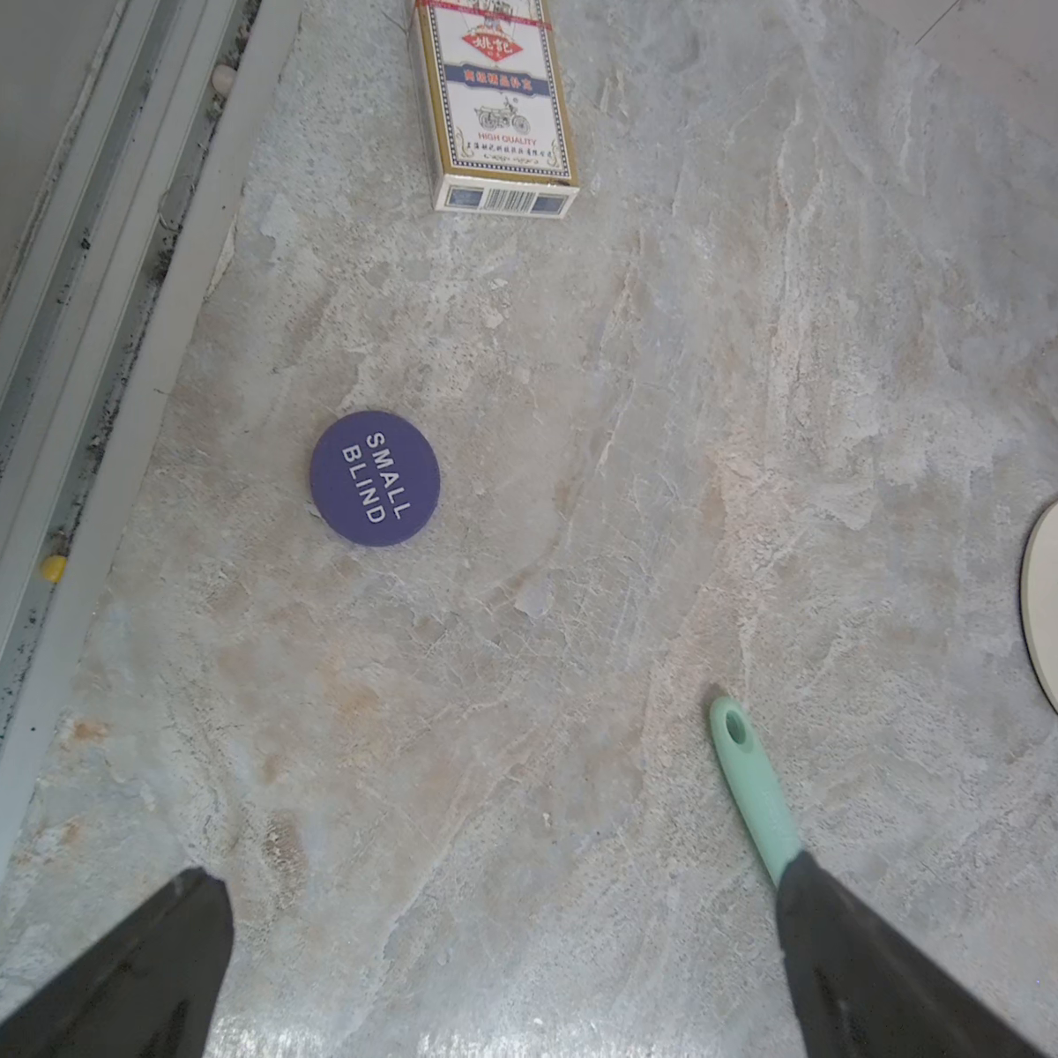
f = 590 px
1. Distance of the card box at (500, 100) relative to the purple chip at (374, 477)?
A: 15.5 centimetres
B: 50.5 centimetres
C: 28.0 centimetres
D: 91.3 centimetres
A
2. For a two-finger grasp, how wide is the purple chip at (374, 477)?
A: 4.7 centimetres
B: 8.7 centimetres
A
